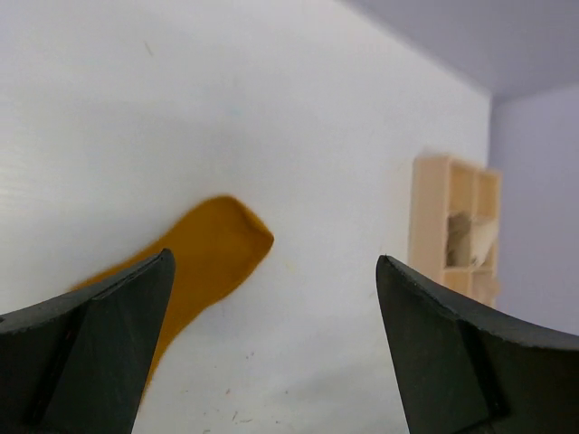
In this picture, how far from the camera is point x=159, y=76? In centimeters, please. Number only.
29
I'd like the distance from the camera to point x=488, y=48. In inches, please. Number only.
20
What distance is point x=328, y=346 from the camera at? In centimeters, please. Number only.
42
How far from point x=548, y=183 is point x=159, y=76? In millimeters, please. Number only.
638
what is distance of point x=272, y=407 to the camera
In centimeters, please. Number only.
37
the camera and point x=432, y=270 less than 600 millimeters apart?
yes
